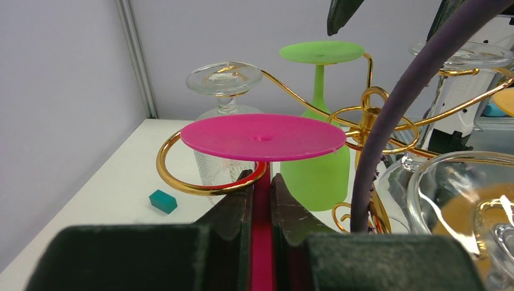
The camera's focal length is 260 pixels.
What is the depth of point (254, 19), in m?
0.72
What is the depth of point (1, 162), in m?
0.43
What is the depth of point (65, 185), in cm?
55.9
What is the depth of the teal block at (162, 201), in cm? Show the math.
Actual size: about 5.7 cm
Edge pixels: (151, 195), (176, 208)
Size in pixels = sqrt((176 - 151)^2 + (208 - 195)^2) = 28 px
Distance from the camera = focal length * actual size / size in pixels = 260 * 5.7 / 28 = 52.9 cm
